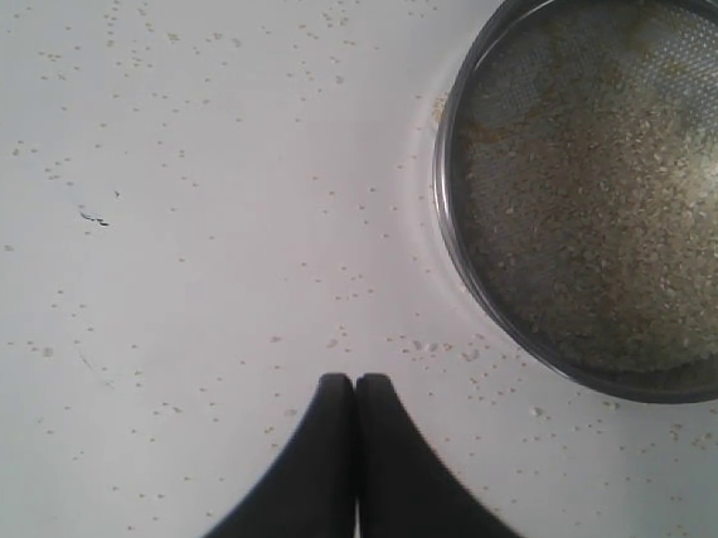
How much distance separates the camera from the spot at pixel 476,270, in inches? 12.5 in
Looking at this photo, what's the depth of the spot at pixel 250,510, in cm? 7.3 cm
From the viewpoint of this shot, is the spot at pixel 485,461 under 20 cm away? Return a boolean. false
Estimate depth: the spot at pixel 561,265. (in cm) 32.1 cm
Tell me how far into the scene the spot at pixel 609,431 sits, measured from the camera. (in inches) 12.9 in
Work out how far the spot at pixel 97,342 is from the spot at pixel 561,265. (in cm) 23.6 cm
